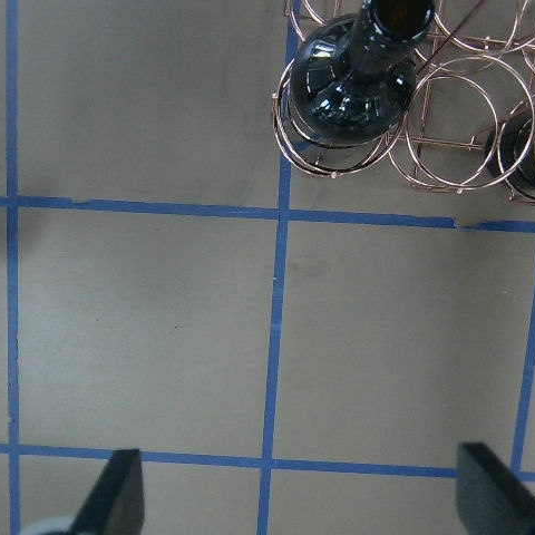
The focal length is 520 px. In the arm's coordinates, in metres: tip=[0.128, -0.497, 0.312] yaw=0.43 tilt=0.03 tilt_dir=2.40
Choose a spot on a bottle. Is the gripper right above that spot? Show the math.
Bottle: pixel (352, 77)
Going straight down, the gripper lands at: (276, 302)
Error right in the image ≈ 0.038 m
Error up in the image ≈ 0.144 m
Image right, in the arm's axes = (cos(yaw), sin(yaw)) = (cos(0.43), sin(0.43)) = (0.909, 0.417)
Image up, in the arm's axes = (-sin(yaw), cos(yaw)) = (-0.417, 0.909)
Move = error right × image right + error up × image up = 0.038 × (0.909, 0.417) + 0.144 × (-0.417, 0.909) = (-0.026, 0.147) m
New position = tip + move = (0.128, -0.497) + (-0.026, 0.147) = (0.102, -0.350) m
Length of the move = √((-0.026)² + 0.147²) = 0.149 m
Lined up (within 0.02 m)? 0.149 ≥ 0.02, so no
